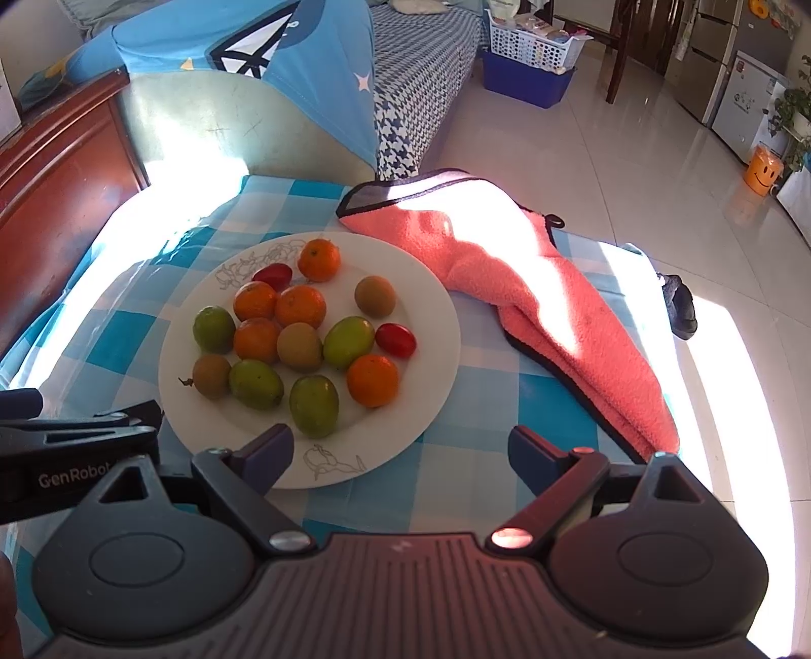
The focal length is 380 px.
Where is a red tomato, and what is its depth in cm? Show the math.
Pixel: (393, 337)
Endpoints: (378, 329), (414, 350)
Size in pixels = √((414 - 378)² + (350 - 329)²) = 42 px
Actual size ≈ 2.6 cm
Depth = focal length · actual size / size in pixels = 380 · 2.6 / 42 = 23.5 cm
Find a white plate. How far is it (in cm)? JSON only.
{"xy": [364, 440], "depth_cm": 19.8}
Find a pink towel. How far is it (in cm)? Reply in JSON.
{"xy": [491, 250], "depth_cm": 27.0}
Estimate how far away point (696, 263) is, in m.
0.825
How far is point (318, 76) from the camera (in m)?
0.275
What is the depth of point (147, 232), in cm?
33.2
